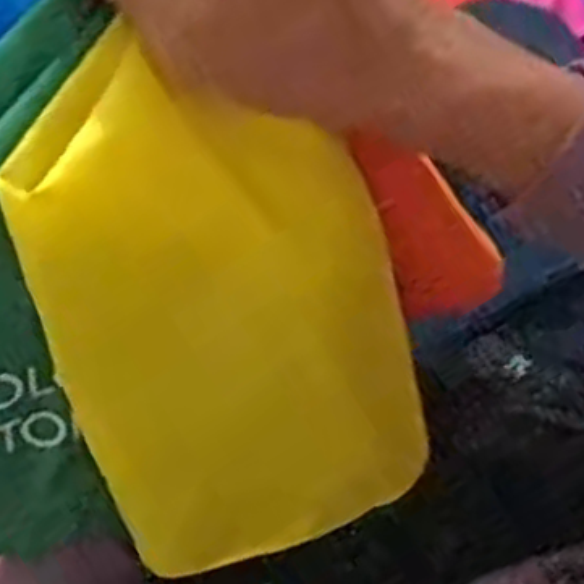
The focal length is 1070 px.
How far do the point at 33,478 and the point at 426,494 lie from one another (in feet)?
0.529

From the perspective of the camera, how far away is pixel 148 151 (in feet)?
1.058

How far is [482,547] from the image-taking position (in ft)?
1.430

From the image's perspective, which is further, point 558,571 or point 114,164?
point 558,571

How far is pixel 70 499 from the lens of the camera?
389 millimetres

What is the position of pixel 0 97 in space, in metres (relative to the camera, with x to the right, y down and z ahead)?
(-0.091, -0.061, 0.328)

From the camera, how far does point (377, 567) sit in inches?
17.26

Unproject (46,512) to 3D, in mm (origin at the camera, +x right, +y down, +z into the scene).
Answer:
(-90, 81, 386)

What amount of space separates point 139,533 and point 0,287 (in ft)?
0.366

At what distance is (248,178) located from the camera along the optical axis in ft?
1.109

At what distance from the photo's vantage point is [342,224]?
1.175 feet

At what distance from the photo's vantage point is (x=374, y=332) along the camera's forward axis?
384mm

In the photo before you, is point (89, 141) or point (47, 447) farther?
point (47, 447)

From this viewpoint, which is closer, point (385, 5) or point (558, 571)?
point (385, 5)

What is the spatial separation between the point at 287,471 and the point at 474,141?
0.137 m

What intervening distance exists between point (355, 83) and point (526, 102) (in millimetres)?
52

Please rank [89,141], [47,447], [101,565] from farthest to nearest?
1. [101,565]
2. [47,447]
3. [89,141]

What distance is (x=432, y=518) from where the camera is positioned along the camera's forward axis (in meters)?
0.440

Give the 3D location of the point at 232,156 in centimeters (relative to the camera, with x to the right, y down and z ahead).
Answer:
(-1.9, -4.3, 33.4)

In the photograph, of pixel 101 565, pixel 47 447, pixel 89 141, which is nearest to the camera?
pixel 89 141

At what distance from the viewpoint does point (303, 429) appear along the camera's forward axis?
384mm

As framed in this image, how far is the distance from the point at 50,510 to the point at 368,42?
7.93 inches

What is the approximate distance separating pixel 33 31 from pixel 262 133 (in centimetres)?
7.9
